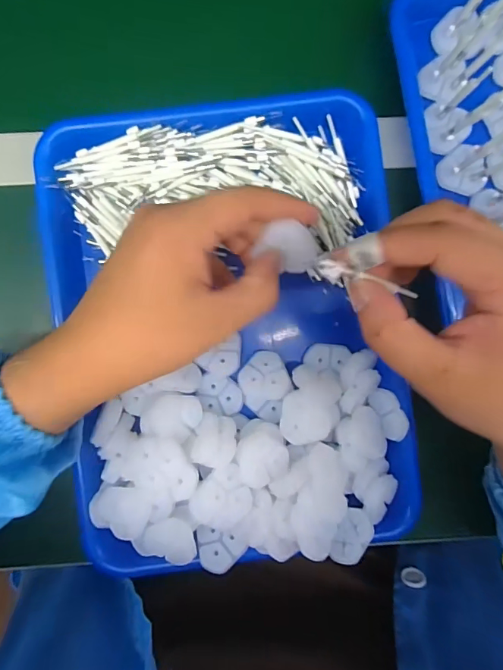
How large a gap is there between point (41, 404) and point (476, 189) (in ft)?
1.09

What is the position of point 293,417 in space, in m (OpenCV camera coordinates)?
(0.030, 0.059, 0.310)

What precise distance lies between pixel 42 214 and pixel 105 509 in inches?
8.37

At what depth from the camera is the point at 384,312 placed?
20.0 centimetres

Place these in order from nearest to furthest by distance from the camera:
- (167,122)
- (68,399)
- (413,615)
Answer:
(68,399)
(167,122)
(413,615)

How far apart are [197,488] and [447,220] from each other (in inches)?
8.92

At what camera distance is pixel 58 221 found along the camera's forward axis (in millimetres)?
297

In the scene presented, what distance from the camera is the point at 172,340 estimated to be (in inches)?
8.60

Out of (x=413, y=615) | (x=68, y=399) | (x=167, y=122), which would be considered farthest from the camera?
(x=413, y=615)

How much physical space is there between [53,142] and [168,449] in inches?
9.13

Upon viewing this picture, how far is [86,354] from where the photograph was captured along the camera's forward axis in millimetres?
213

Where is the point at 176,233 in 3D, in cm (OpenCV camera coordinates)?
(-3.7, -5.0, 20.1)

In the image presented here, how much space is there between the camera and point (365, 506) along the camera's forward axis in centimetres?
31.8

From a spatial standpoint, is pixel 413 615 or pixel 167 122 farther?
pixel 413 615

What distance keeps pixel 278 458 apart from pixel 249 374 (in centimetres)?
6.3

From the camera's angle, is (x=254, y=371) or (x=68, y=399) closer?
(x=68, y=399)

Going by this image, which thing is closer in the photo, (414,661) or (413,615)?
(414,661)

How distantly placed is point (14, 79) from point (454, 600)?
0.87 m

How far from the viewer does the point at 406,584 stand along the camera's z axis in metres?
0.37

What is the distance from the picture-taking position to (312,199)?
310mm

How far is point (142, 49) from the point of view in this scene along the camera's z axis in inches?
26.44

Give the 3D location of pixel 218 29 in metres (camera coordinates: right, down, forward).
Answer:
(-0.056, -0.518, 0.680)

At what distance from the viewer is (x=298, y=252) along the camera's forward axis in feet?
0.79
